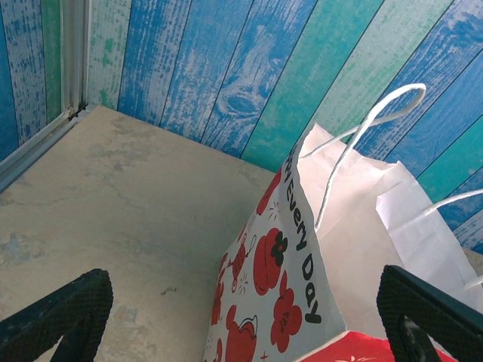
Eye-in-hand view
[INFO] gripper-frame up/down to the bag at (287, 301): Down 9.0 centimeters.
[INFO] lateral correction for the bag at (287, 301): Right 2.9 centimeters.
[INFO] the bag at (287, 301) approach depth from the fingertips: 7.0 centimeters.
